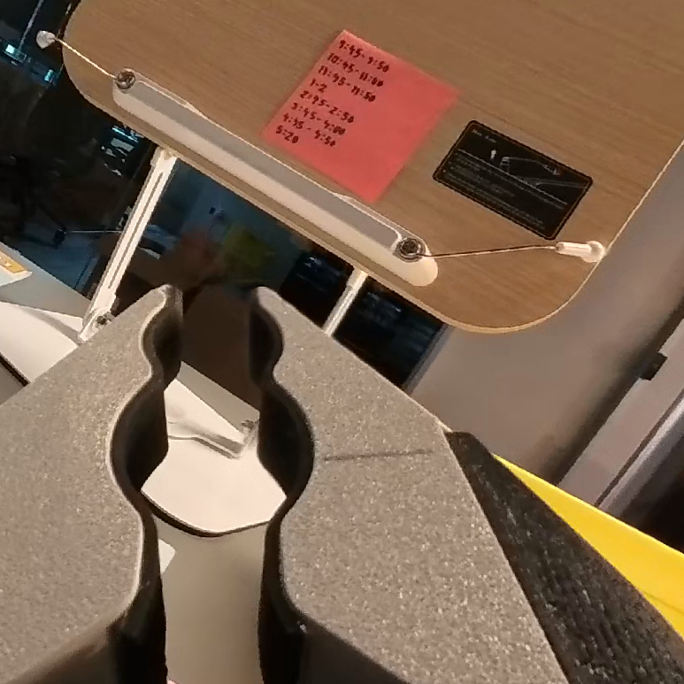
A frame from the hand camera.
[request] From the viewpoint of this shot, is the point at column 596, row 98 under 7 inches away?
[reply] No
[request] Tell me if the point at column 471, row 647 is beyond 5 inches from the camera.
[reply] No
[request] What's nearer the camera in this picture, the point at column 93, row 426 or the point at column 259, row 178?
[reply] The point at column 93, row 426
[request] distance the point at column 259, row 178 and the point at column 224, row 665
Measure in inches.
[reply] 9.4 inches
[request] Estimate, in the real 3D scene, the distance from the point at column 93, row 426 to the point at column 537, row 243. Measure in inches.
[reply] 12.8 inches
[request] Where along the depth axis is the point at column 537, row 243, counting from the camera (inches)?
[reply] 15.2 inches
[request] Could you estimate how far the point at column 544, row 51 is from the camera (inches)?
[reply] 16.2 inches
